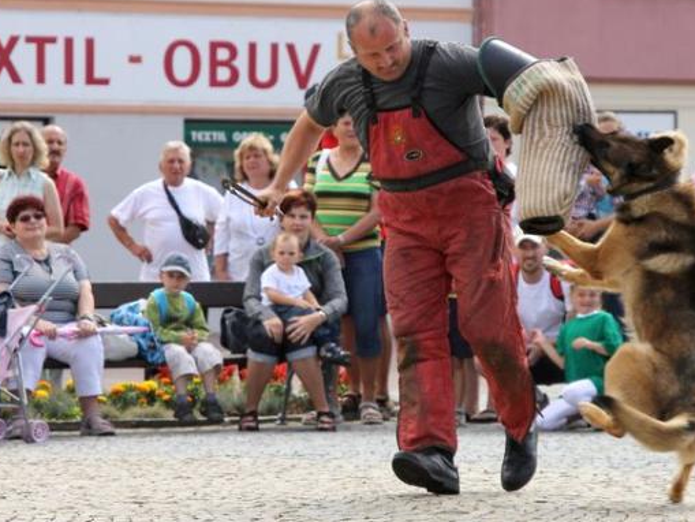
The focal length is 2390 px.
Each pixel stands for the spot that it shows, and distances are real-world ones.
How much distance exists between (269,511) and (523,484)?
3.83 feet

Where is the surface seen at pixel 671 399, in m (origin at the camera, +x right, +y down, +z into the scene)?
(1.27, 0.54, 9.38)

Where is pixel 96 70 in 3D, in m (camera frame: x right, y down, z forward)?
(-2.93, -2.22, 27.89)

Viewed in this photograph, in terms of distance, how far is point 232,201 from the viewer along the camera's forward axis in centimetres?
1683

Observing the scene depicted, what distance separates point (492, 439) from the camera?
13.9 metres

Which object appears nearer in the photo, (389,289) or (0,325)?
(389,289)

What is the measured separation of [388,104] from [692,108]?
21281 millimetres

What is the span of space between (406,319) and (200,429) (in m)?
5.78

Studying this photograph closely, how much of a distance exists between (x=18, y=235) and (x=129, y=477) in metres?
4.15

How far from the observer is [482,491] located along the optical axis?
9.94 meters

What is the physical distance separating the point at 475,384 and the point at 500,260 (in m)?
5.85

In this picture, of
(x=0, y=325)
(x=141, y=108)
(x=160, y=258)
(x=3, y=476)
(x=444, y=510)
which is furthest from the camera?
(x=141, y=108)

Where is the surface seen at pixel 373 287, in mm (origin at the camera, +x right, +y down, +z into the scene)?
(169, 173, 15579)

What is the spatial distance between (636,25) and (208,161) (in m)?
5.79

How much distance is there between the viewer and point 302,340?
592 inches

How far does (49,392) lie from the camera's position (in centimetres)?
1542

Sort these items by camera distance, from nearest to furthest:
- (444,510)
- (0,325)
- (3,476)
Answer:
(444,510), (3,476), (0,325)

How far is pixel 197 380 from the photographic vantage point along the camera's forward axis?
15865mm

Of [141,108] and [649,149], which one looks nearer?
[649,149]

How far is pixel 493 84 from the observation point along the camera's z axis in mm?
9124

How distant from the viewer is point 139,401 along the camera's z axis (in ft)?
51.9

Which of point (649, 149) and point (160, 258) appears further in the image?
point (160, 258)

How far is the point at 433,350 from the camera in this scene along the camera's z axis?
31.9 feet
